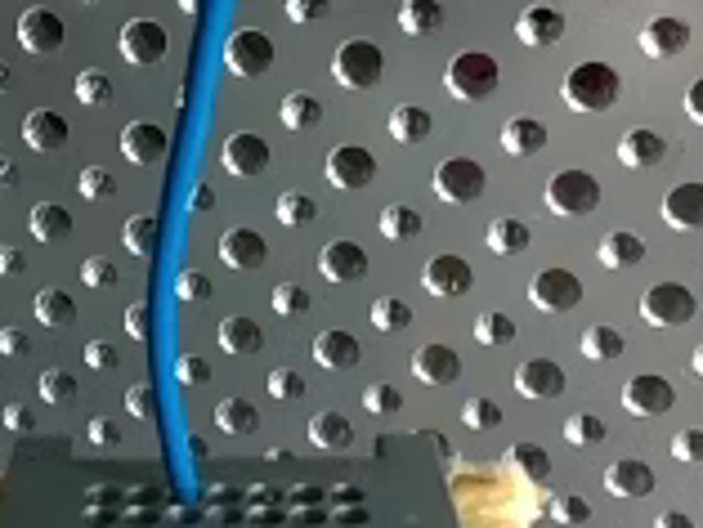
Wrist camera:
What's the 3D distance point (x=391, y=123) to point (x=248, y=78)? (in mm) about 27 mm
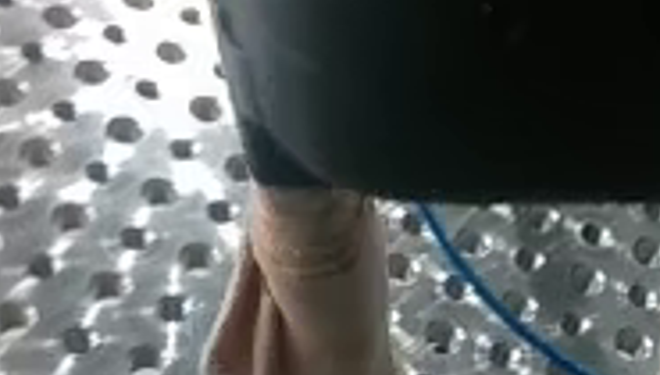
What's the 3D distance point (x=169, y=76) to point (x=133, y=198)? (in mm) about 39 mm
